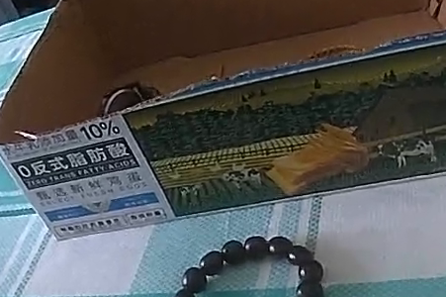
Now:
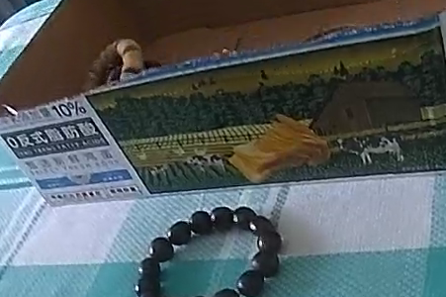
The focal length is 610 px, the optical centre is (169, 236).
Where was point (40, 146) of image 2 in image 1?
[57, 173]
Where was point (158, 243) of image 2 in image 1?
[191, 273]
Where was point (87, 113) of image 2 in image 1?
[120, 133]
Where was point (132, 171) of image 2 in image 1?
[159, 194]
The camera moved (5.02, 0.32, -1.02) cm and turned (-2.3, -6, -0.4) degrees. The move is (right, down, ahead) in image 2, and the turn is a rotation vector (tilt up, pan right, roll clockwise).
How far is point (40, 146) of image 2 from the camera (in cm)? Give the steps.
In image 1: (57, 173)
Lens distortion: small
With the camera's turn undone = (57, 173) rotated by (2.3, 6, 0.4) degrees = (122, 149)
Disparity in x = 122 − 40 = 82 px
Pixels from centre = 122 − 169 = -47 px
Depth = (focal length × move right − pixels from centre × move ahead) / disparity = (610 × 5.02 − (-47) × (-1.02)) / 82 = (3062.2 − 47.94) / 82 = 3014.26 / 82 = 36.8 cm
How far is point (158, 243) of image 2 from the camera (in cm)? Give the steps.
In image 1: (191, 273)
Lens distortion: small
With the camera's turn undone = (191, 273) rotated by (2.3, 6, 0.4) degrees = (255, 249)
Disparity in x = 255 − 158 = 97 px
Pixels from centre = 255 − 169 = 86 px
Depth = (focal length × move right − pixels from centre × move ahead) / disparity = (610 × 5.02 − 86 × (-1.02)) / 97 = (3062.2 − (-87.72)) / 97 = 3149.92 / 97 = 32.5 cm
